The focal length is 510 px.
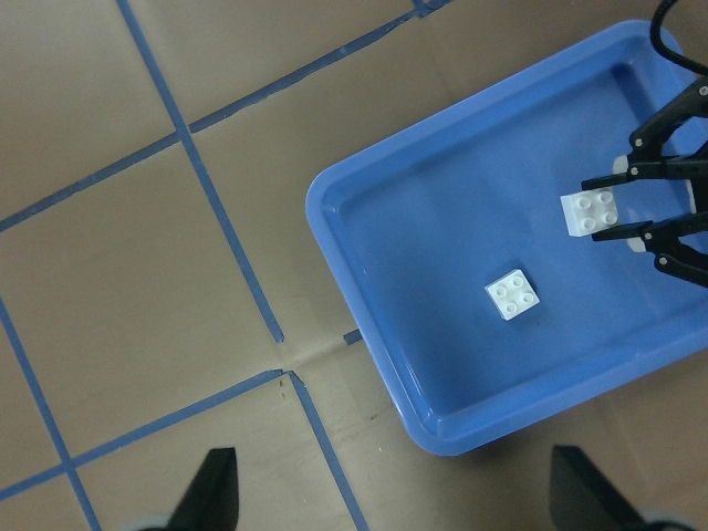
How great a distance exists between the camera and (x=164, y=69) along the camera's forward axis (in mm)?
484

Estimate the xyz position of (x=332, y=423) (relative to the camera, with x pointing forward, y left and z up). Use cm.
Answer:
(47.0, 2.2, -14.2)

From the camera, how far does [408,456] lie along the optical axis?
46.3cm

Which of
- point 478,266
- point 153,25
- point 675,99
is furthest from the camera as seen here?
point 153,25

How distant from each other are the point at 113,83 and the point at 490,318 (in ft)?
1.36

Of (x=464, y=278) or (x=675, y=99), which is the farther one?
(x=464, y=278)

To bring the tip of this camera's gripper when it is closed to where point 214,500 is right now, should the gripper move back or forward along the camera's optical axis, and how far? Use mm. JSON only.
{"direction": "back", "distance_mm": 39}

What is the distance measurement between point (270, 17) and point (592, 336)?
1.339 ft

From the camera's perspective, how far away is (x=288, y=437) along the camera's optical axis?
47.4cm

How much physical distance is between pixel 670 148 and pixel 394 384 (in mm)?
301

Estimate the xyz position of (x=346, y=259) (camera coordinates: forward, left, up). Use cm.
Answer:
(44.5, 0.9, 0.7)

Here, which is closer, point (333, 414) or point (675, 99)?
point (675, 99)

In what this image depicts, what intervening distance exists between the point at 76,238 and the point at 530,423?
447mm

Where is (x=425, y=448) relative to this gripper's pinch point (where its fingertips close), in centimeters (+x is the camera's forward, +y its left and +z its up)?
(27.1, -4.5, -9.5)

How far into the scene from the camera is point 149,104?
485 millimetres

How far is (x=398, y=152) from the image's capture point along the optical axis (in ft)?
1.42

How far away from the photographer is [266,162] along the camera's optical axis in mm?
475

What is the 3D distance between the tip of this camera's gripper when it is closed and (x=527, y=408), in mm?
299

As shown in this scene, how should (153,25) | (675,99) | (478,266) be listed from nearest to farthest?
(675,99), (478,266), (153,25)

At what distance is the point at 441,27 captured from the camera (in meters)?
0.46

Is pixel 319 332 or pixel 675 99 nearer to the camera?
pixel 675 99

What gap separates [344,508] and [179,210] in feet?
1.03

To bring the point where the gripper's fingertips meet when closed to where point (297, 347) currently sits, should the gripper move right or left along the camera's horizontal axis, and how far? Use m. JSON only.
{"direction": "left", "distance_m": 0.068}

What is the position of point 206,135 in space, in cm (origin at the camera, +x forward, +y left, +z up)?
(48.0, 14.1, 12.4)

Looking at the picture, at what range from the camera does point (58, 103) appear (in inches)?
19.45

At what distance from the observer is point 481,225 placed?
454mm

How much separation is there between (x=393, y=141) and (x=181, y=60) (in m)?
0.22
